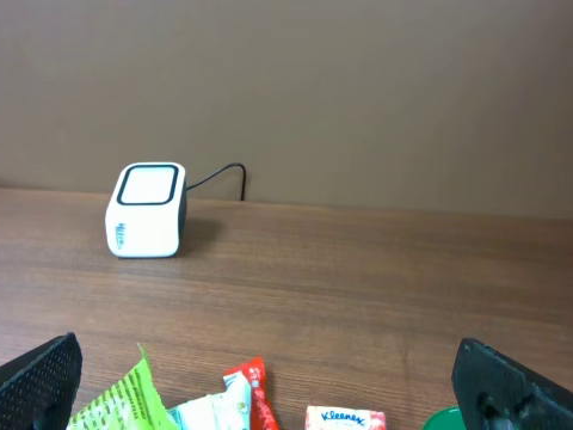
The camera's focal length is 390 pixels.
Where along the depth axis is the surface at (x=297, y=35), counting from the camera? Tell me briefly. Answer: 527 mm, roughly.
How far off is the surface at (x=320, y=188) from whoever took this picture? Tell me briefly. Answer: About 627 mm.
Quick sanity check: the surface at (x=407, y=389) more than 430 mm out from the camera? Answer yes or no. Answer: No
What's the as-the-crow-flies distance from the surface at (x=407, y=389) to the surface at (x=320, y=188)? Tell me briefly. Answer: Roughly 365 mm.
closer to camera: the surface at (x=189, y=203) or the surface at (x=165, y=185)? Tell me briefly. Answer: The surface at (x=165, y=185) is closer to the camera.
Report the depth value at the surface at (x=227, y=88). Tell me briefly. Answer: About 569 mm.
